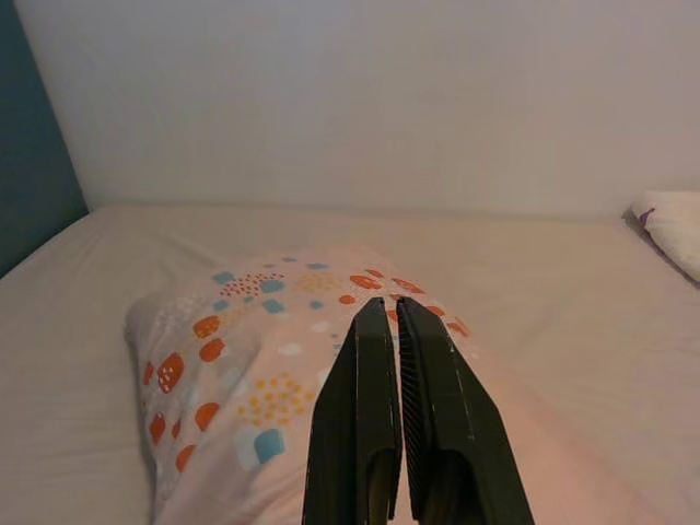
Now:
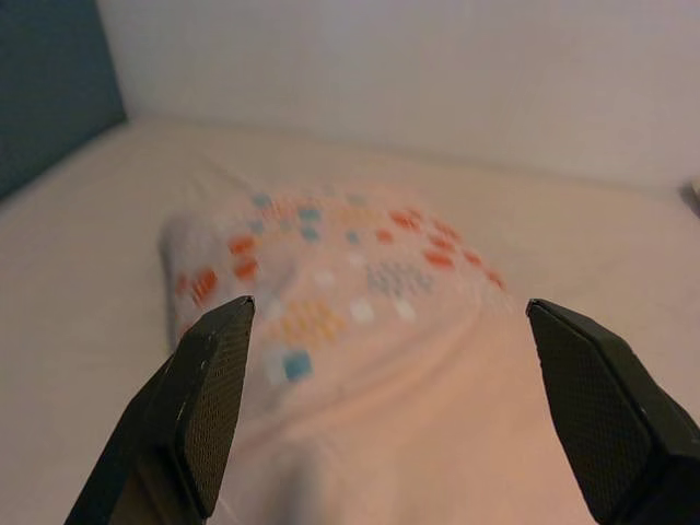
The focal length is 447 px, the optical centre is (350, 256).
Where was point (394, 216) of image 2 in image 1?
[355, 277]
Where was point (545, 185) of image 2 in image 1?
[501, 226]
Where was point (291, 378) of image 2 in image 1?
[264, 461]
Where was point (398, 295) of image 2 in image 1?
hidden
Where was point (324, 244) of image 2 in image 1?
[288, 315]
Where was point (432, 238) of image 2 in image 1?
[393, 296]
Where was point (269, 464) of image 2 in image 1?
out of view
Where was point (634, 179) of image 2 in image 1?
[583, 210]
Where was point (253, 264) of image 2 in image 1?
[219, 344]
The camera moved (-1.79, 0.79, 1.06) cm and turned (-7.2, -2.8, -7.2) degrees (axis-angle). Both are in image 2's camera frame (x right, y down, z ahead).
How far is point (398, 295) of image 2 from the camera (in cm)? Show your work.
In image 1: hidden, so can't triangulate
Estimated depth ≈ 39.3 cm
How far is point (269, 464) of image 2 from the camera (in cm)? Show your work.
In image 1: out of view, so can't triangulate
Estimated depth ≈ 27.4 cm
